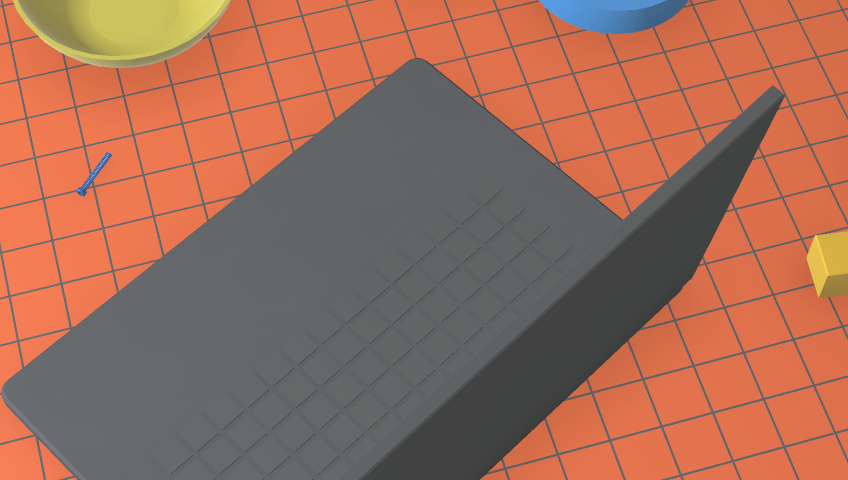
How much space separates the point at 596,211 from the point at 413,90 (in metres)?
0.14

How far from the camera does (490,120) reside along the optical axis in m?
1.08

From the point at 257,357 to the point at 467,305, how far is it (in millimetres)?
125

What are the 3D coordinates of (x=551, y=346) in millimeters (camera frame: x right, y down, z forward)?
(62, 52, 850)

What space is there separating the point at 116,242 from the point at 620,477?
33.0 cm

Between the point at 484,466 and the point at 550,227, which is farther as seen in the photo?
the point at 550,227

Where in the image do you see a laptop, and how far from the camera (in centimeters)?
[376, 304], 101.4 centimeters

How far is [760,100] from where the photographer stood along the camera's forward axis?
841 mm

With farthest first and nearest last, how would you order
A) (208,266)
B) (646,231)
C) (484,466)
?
(208,266), (484,466), (646,231)

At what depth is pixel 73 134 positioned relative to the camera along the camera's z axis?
109.0 cm

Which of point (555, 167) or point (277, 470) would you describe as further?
point (555, 167)

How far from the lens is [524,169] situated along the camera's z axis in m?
1.06

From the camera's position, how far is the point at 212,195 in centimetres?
106.7

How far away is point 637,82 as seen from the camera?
111.2 centimetres

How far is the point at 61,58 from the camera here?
1120 mm

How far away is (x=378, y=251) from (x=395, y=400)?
9.8 cm

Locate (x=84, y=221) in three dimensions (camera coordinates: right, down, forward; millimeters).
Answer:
(-205, -11, 1057)

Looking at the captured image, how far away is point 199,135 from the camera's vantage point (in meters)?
1.09
